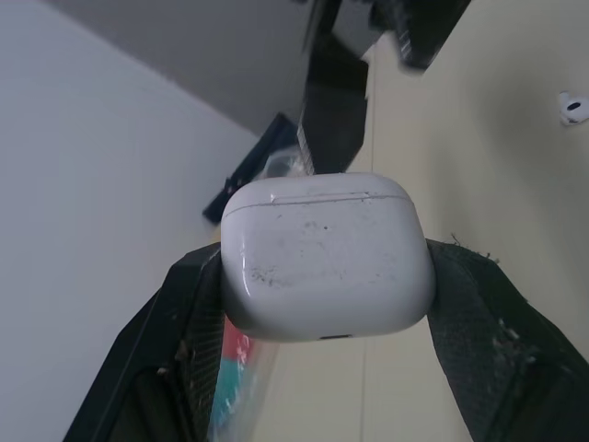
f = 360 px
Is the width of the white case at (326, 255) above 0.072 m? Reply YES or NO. NO
